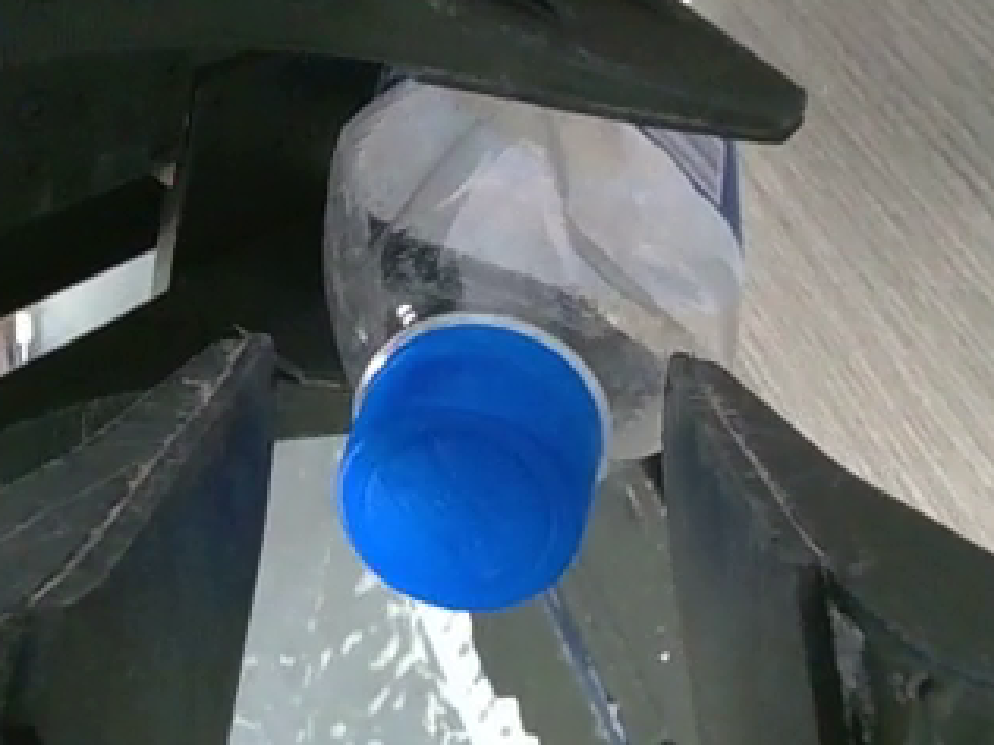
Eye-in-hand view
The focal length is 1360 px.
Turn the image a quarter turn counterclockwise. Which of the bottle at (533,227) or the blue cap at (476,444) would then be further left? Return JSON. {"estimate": "the bottle"}
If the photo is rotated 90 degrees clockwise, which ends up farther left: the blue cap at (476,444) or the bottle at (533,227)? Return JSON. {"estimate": "the blue cap"}
